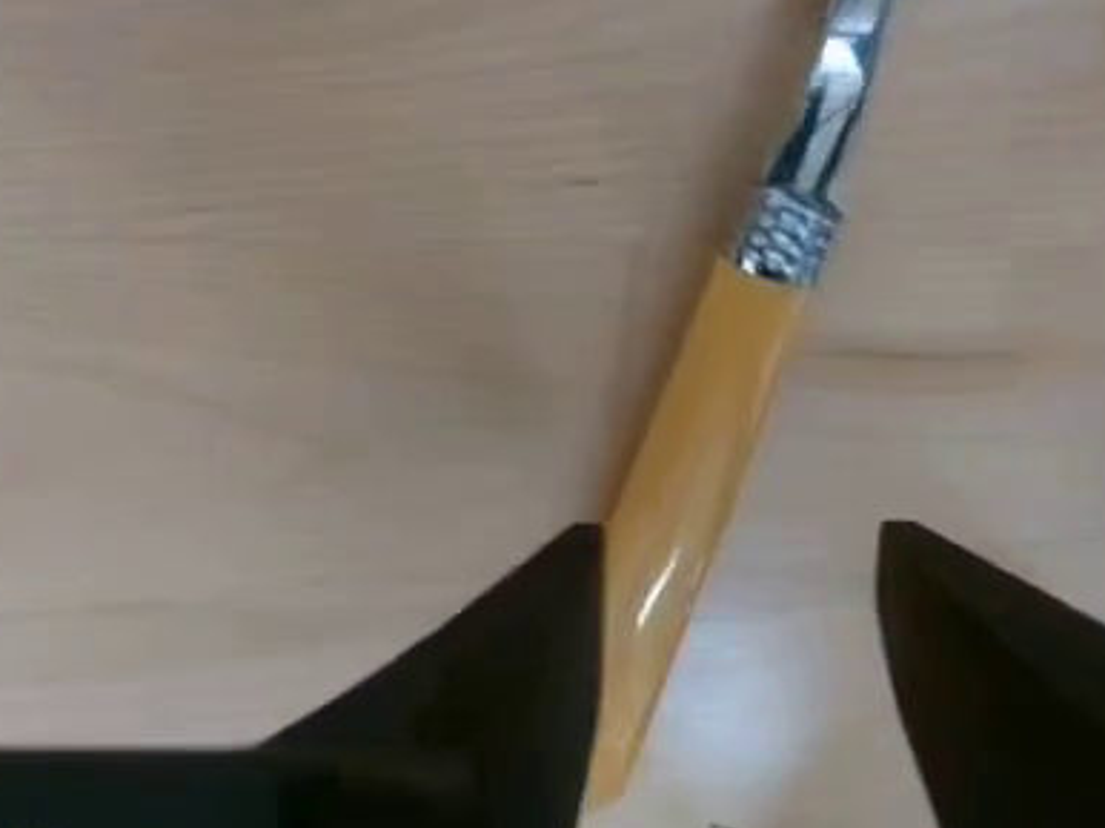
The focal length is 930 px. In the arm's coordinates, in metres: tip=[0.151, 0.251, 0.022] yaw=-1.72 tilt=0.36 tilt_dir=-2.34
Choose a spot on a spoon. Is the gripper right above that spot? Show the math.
Spoon: pixel (737, 350)
Going straight down, the gripper lands at: (686, 467)
Error right in the image ~ 0.008 m
Error up in the image ~ 0.015 m
Image right, in the arm's axes = (cos(yaw), sin(yaw)) = (cos(-1.72), sin(-1.72)) = (-0.149, -0.989)
Image up, in the arm's axes = (-sin(yaw), cos(yaw)) = (0.989, -0.149)
Move = error right * image right + error up * image up = 0.008 * (-0.149, -0.989) + 0.015 * (0.989, -0.149) = (0.014, -0.010) m
New position = tip + move = (0.151, 0.251) + (0.014, -0.010) = (0.165, 0.241) m
Distance to move = sqrt(0.014**2 + (-0.010)**2) = 0.017 m
Lined up (within 0.02 m)? 0.017 < 0.02, so yes
